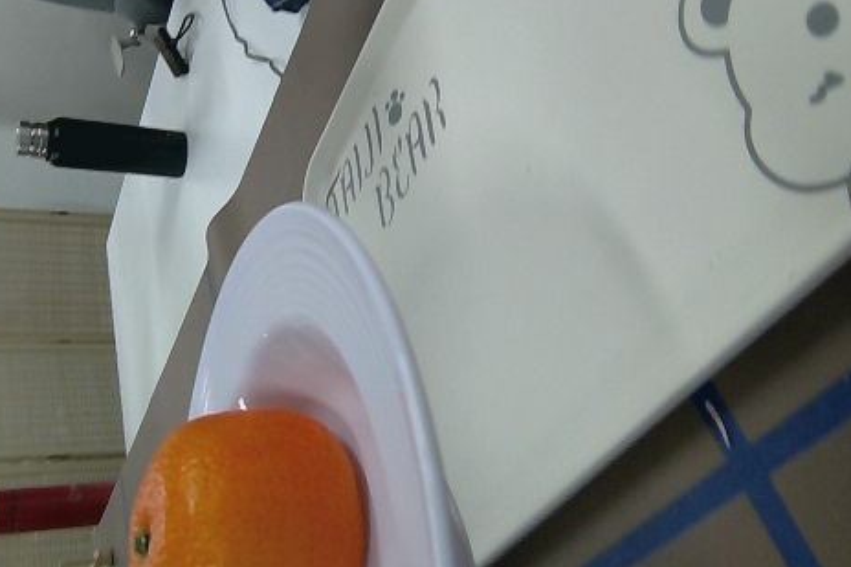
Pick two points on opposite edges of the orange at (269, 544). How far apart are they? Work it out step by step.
Real size ≈ 5.4 cm
Opposite edges: (131, 544), (365, 544)
Size in the image = 365 − 131 = 234 px
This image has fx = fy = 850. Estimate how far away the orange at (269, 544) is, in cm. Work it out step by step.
Distance = focal length × real size ÷ size in the image = 850 × 5.4 ÷ 234 = 19.6 cm
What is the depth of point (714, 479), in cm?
26.7
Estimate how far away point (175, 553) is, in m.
0.187
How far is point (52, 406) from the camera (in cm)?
201.1
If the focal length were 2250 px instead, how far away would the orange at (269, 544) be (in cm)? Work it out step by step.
Distance = focal length × real size ÷ size in the image = 2250 × 5.4 ÷ 234 = 51.9 cm
